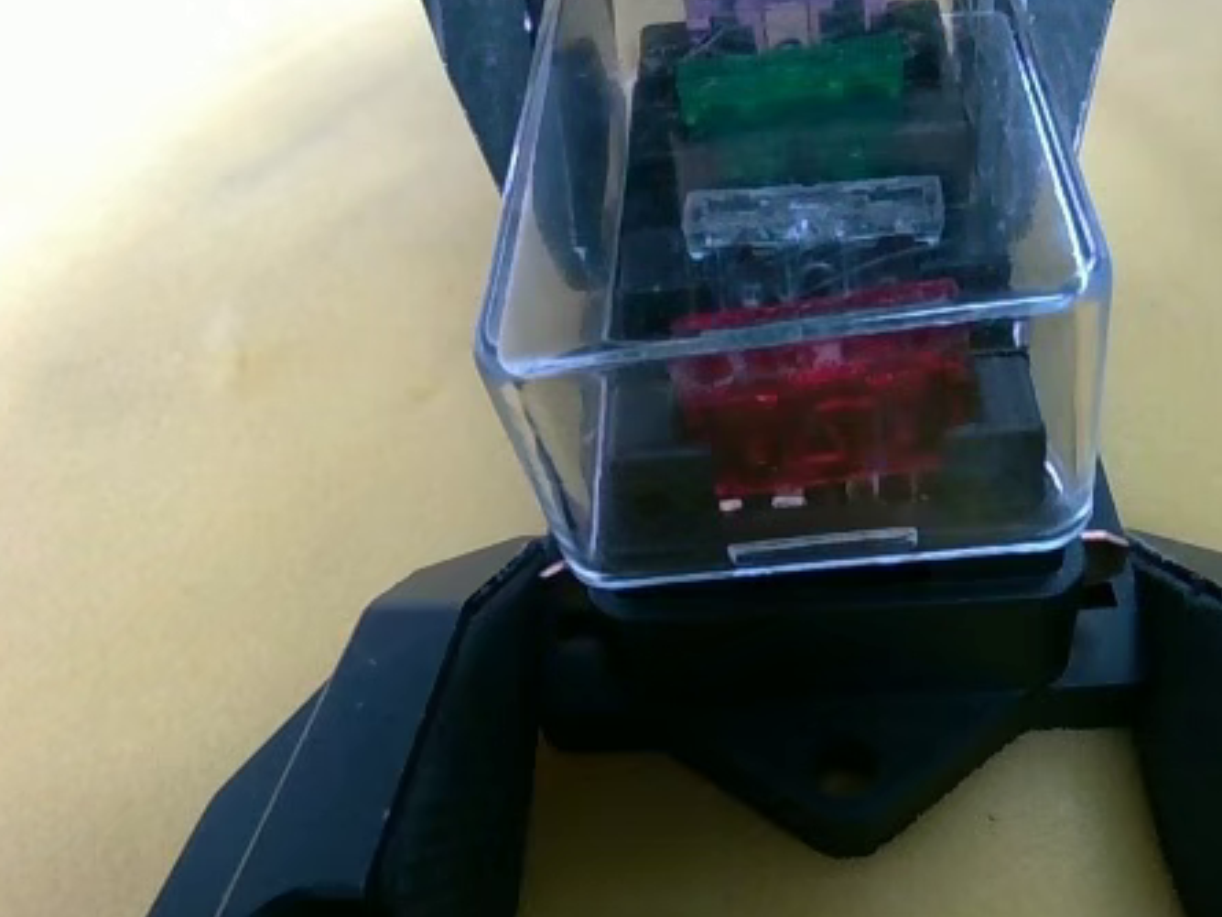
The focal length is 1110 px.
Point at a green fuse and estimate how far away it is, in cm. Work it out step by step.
Pixel: (731, 91)
Edges: (680, 99), (903, 67)
Span in the image = √((903 - 680)² + (99 - 67)²) = 225 px
True span ≈ 2.0 cm
Depth = focal length × true span / span in the image = 1110 × 2.0 / 225 = 9.9 cm
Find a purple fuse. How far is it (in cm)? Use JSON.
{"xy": [781, 4], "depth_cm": 10.4}
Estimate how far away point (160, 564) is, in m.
0.12
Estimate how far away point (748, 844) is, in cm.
9.2
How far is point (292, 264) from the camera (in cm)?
16.7
